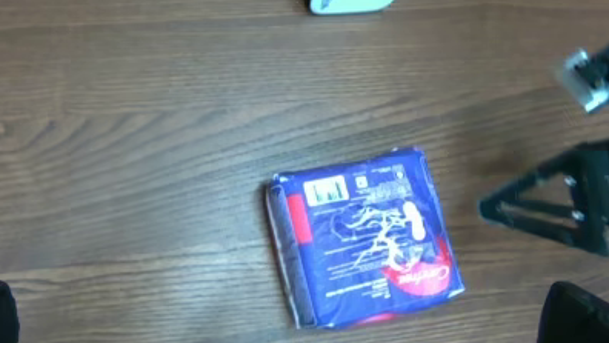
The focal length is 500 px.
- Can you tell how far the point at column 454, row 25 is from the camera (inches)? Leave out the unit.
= 20.9
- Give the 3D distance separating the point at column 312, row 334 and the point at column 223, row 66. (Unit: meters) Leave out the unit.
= 0.247
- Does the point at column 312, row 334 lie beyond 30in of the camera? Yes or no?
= No
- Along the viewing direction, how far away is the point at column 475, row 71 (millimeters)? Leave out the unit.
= 523
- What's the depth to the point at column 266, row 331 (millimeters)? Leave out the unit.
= 413
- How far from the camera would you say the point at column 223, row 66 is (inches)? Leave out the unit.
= 18.0
